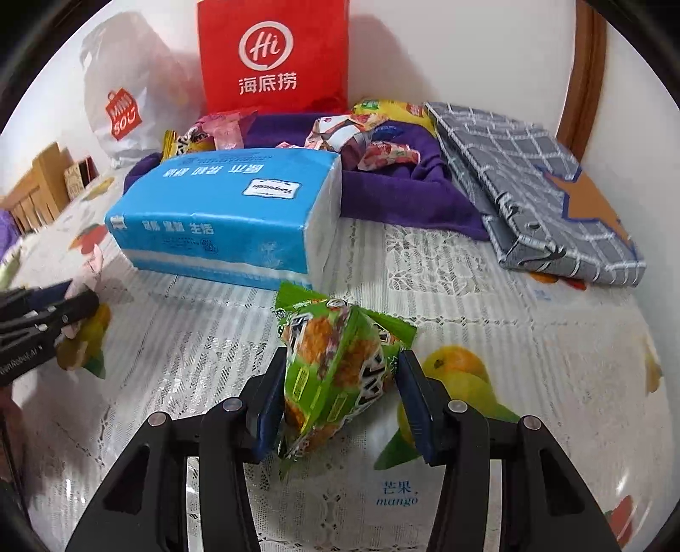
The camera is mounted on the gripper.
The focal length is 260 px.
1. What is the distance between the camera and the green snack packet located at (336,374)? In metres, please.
0.079 metres.
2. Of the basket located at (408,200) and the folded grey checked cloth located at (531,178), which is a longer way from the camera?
The folded grey checked cloth.
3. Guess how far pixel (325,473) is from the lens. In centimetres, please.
8.7 centimetres.
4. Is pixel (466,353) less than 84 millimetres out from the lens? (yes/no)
No.
